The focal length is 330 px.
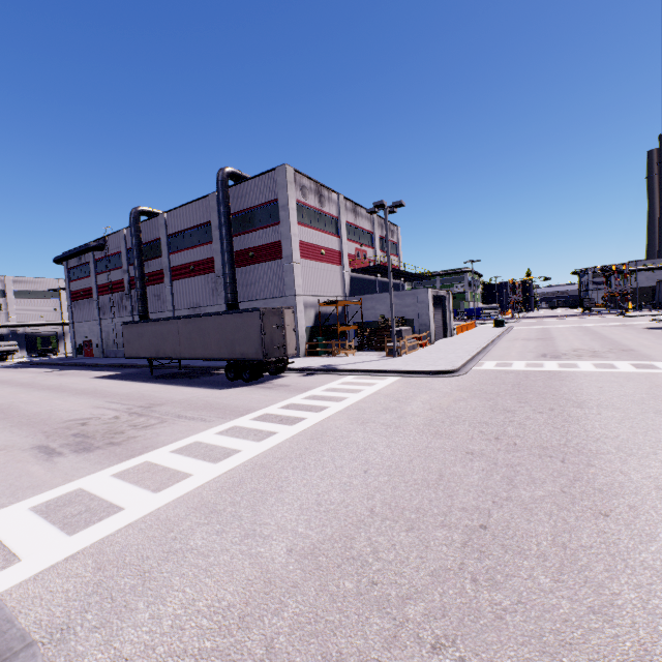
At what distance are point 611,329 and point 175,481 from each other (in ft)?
136

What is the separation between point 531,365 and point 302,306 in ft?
52.8

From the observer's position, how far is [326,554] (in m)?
4.43

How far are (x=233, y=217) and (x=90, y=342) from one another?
31179 millimetres

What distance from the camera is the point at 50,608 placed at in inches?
153

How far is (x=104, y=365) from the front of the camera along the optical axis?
33344 millimetres

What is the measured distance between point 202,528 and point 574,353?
2237 cm

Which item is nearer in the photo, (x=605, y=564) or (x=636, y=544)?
(x=605, y=564)

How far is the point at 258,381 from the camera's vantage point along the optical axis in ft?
59.9

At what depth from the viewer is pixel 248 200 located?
2781cm

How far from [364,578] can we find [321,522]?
4.20 feet

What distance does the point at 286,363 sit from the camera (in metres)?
18.8

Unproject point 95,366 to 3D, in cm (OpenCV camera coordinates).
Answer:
(-2388, 362, 3359)

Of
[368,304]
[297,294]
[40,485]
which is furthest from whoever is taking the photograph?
[368,304]

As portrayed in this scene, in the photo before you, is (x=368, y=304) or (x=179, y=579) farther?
(x=368, y=304)

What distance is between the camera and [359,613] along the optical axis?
3514mm

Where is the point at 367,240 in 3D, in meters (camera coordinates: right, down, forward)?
(4.21, -10.38, 37.97)

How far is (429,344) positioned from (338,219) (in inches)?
583

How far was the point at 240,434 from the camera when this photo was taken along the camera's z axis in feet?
31.2

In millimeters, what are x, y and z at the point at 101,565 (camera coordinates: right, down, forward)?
(-3145, 3216, 4543)

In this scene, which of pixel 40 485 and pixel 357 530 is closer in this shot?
pixel 357 530

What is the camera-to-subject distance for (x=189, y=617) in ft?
11.9

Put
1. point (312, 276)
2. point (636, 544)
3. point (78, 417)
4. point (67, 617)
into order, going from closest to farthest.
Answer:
point (67, 617) < point (636, 544) < point (78, 417) < point (312, 276)
